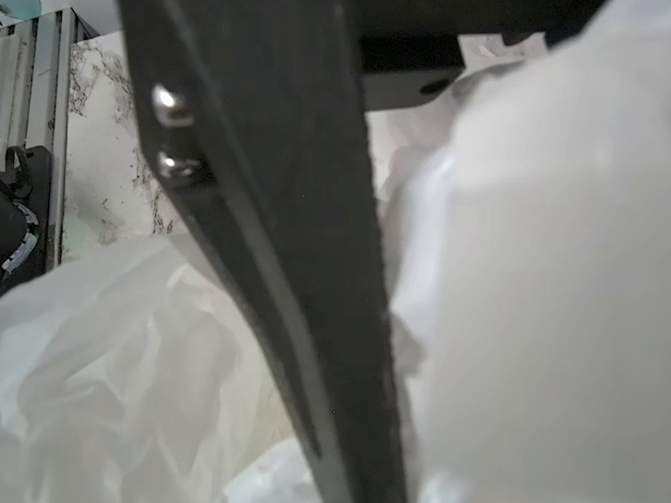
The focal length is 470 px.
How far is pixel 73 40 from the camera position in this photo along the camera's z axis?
56.6cm

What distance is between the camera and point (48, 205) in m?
0.46

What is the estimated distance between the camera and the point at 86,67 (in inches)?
21.17

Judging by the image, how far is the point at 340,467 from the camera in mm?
63

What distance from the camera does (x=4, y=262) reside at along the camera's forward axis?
0.41 meters
